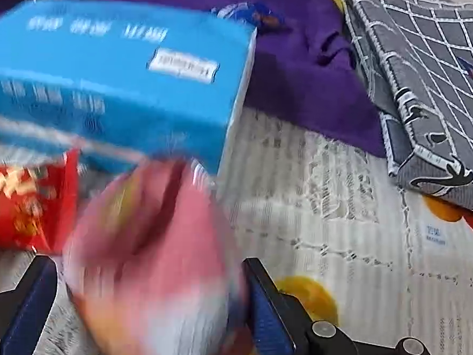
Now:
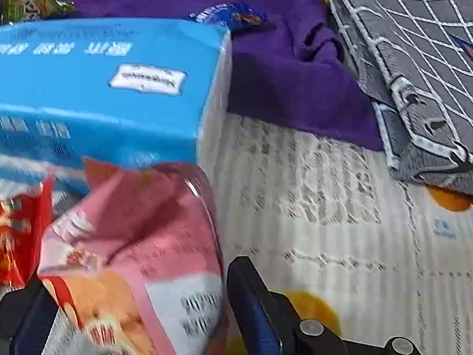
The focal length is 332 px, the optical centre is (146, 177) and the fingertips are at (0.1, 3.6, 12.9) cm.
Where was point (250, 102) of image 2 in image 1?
[266, 99]
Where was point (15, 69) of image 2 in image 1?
[52, 44]
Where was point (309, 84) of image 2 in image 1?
[322, 88]
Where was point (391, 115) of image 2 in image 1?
[395, 125]
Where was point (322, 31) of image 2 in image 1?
[338, 40]
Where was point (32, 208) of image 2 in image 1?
[58, 177]
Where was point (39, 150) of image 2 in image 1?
[69, 123]
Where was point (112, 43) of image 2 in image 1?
[149, 28]
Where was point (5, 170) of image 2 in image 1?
[28, 139]
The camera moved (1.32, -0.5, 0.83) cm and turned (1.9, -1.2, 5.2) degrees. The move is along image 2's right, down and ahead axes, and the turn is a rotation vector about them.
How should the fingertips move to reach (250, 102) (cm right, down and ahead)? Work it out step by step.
Same point in image 1: (266, 99)
Lens distortion: too large to triangulate
Depth ≈ 18.2 cm
Right of the camera ≈ 6.0 cm
Down from the camera ≈ -4.3 cm
From the fingertips = (right, down, depth) - fingertips = (6.0, -4.3, 18.2) - (0.1, 3.6, 12.9) = (5.9, -7.9, 5.3) cm
Between the fingers? no
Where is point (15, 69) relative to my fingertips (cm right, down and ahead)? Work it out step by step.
Same point in image 1: (52, 44)
Lens distortion: noticeable, but triangulation still works here
Corrected for the turn = (52, 44) rotated by (-1.9, 1.2, -5.2) degrees = (50, 66)
Disparity in x = 50 - 15 = 35 px
Pixels from centre = 50 - 146 = -96 px
Depth = (focal length * move right - pixels from centre * move ahead) / disparity = (332 * 1.32 - (-96) * 0.83) / 35 = (438.24 - (-79.68)) / 35 = 517.92 / 35 = 14.8 cm
Right of the camera ≈ -6.4 cm
Down from the camera ≈ -5.3 cm
From the fingertips = (right, down, depth) - fingertips = (-6.4, -5.3, 14.8) - (0.1, 3.6, 12.9) = (-6.5, -8.9, 1.9) cm
Between the fingers? no
